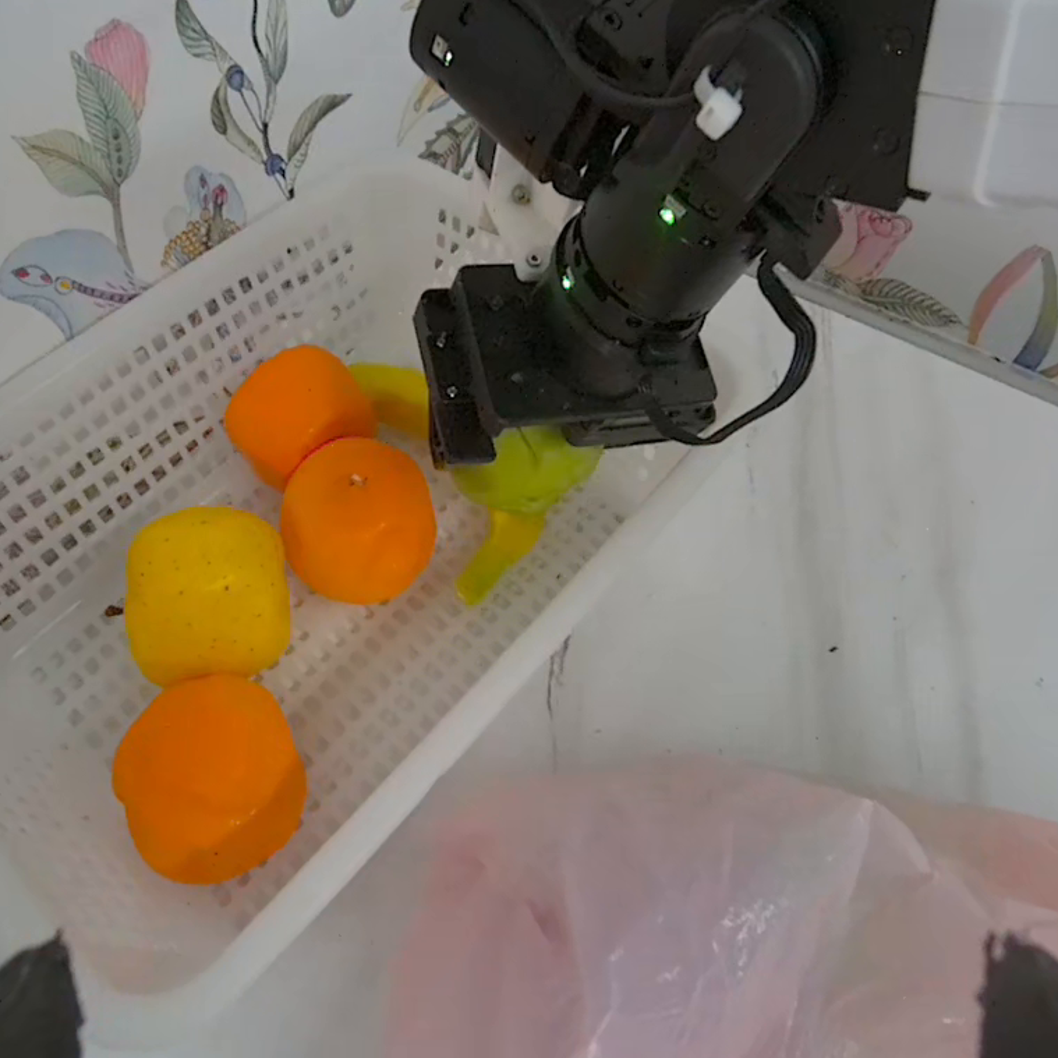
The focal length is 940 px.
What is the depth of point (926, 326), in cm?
64.8
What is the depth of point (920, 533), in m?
0.489
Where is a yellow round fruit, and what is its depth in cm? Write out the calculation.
Position in the image: (205, 594)
Edges: (197, 506), (214, 674)
Size in pixels = sqrt((214 - 197)^2 + (674 - 506)^2) = 169 px
True size: about 7.0 cm
Distance = focal length * true size / size in pixels = 940 * 7.0 / 169 = 38.9 cm
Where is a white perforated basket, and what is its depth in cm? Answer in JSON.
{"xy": [73, 441], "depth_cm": 44.0}
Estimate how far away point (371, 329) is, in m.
0.548
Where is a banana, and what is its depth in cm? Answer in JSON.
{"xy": [498, 559], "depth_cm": 45.1}
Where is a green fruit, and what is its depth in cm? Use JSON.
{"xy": [533, 483], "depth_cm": 41.7}
